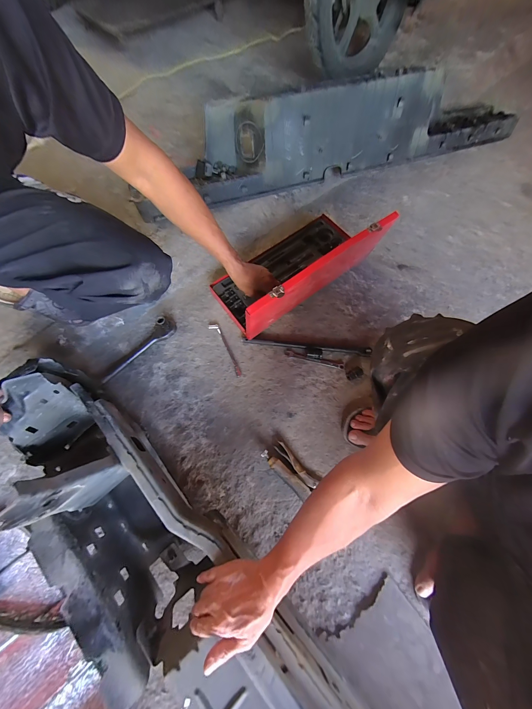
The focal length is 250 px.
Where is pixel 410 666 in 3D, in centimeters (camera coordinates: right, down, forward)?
(27.1, 58.5, 47.5)

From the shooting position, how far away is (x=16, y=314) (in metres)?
0.680

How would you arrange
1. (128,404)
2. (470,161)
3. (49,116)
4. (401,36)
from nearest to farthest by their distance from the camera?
(49,116) → (128,404) → (470,161) → (401,36)

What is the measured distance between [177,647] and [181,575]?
11.8cm

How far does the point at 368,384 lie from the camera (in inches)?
26.10

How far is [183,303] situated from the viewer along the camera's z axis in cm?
74.1

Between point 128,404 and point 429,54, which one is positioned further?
point 429,54

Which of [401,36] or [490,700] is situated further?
[401,36]

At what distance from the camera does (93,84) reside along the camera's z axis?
0.340 metres

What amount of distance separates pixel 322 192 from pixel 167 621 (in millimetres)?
1190

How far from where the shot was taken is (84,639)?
382 millimetres

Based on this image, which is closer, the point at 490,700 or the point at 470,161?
the point at 490,700

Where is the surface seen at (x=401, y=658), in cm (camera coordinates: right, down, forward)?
(25.5, 57.5, 47.9)

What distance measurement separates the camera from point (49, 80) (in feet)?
0.976

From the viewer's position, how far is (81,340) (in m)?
0.685

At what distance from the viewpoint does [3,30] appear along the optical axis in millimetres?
258

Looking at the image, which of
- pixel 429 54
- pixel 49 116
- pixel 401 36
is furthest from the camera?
pixel 429 54

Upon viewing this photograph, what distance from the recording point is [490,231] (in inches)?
33.67

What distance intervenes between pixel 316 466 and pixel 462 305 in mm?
629

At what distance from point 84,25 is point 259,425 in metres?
1.674

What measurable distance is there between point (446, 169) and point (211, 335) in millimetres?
1104

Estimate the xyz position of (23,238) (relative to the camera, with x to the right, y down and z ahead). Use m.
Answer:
(-0.405, -0.193, 0.424)

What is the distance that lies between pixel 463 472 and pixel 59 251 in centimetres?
63.2
